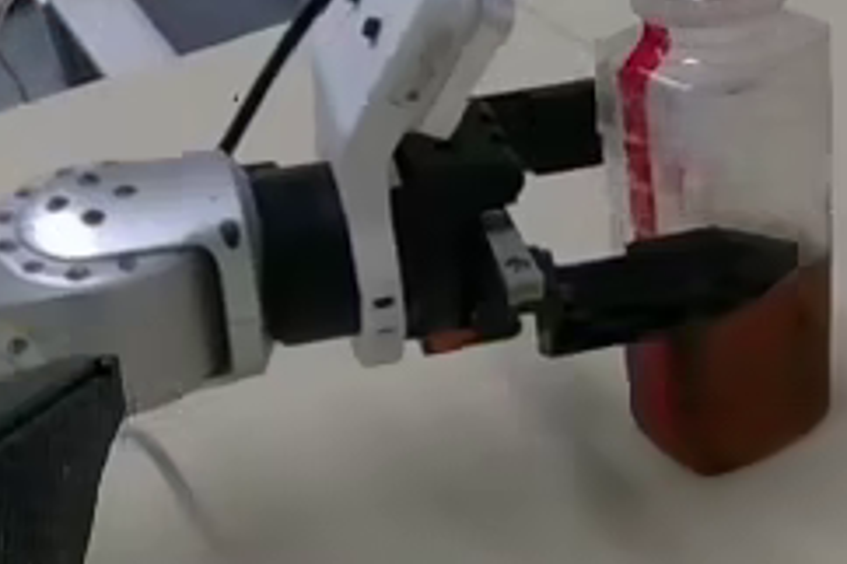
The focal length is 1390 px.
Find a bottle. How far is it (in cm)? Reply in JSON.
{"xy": [715, 96], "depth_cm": 35.3}
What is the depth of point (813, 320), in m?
0.40
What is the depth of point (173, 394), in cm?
36.2
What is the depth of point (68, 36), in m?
1.11
